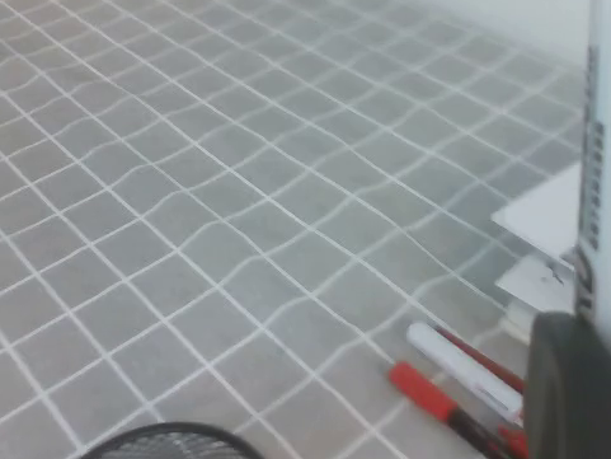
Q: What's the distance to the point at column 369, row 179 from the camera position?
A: 562 mm
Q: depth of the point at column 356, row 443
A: 392 mm
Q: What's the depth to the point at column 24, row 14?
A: 798 mm
